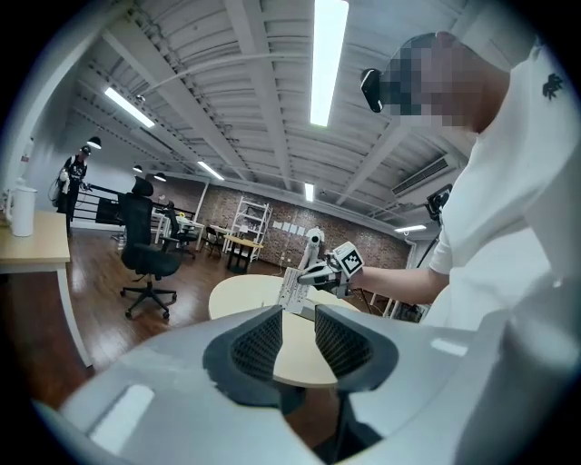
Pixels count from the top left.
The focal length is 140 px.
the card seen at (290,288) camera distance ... 0.38 meters
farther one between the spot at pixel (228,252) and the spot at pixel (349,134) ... The spot at pixel (228,252)
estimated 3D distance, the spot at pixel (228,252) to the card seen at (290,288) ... 4.55 meters
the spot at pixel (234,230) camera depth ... 4.54 meters
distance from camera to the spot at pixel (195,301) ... 1.45 meters
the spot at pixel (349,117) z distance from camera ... 1.52 meters
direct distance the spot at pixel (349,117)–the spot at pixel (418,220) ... 3.84 meters
